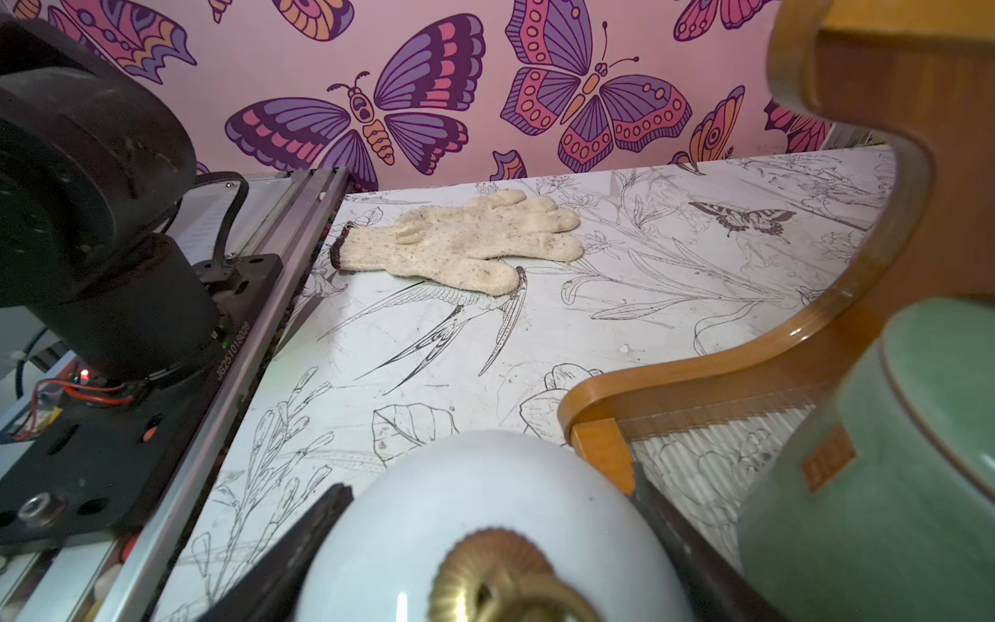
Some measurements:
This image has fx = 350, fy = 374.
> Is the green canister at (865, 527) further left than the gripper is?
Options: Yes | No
No
